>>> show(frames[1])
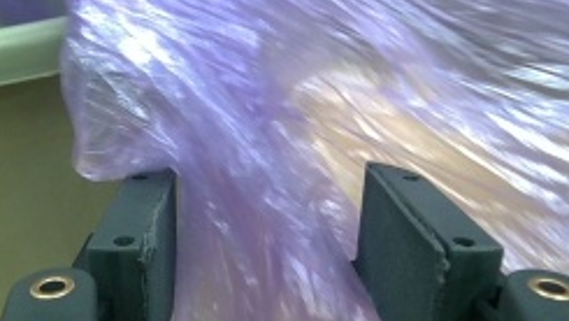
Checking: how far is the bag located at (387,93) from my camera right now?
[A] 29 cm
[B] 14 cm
[B]
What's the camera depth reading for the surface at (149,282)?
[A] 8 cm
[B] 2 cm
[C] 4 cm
[A]
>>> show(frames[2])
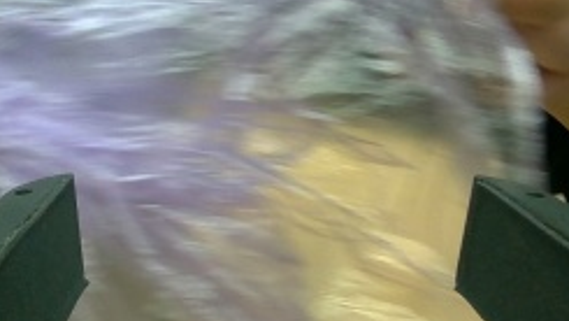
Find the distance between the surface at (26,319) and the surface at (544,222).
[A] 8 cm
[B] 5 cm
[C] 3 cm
[A]
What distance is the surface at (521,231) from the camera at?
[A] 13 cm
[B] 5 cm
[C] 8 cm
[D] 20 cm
[C]
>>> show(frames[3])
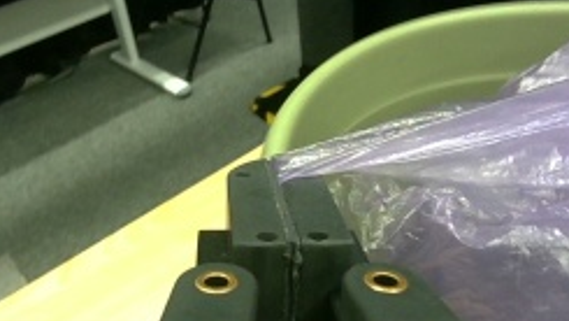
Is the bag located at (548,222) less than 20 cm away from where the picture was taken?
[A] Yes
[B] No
[A]
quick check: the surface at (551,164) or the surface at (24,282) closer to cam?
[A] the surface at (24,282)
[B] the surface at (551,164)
[B]
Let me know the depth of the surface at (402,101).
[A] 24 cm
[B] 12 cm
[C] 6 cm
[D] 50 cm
[A]
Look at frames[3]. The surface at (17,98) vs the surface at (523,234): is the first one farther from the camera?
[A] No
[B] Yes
[B]
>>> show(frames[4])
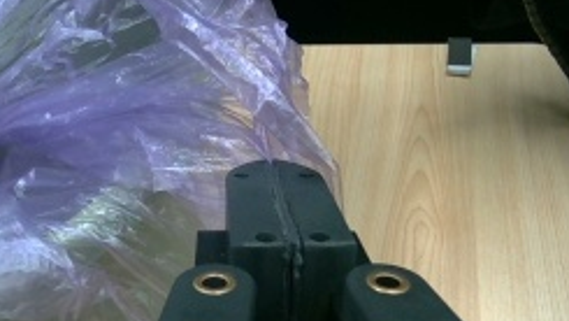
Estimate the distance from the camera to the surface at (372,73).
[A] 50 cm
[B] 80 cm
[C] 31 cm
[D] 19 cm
[A]
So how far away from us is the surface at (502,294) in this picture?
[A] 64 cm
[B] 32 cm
[B]
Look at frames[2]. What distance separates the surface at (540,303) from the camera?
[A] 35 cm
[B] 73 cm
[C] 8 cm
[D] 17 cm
[C]
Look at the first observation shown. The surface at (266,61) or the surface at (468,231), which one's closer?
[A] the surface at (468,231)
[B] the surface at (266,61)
[A]
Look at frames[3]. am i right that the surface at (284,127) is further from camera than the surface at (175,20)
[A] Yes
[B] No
[B]
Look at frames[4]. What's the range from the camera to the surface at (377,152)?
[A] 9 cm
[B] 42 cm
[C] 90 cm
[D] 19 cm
[B]
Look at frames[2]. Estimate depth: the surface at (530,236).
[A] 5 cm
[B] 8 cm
[B]
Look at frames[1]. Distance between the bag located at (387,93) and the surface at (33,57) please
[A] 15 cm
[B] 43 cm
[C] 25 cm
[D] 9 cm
[D]
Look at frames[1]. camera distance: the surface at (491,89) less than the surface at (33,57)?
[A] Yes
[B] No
[B]
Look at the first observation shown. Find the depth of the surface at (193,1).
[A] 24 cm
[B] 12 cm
[B]
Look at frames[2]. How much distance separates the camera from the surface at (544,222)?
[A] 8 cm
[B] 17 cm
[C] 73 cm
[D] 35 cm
[A]
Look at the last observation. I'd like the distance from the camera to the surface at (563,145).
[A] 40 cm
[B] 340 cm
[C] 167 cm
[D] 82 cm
[A]
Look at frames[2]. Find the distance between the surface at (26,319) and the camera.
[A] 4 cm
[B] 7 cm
[B]
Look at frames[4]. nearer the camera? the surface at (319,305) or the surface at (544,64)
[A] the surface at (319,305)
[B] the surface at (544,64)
[A]
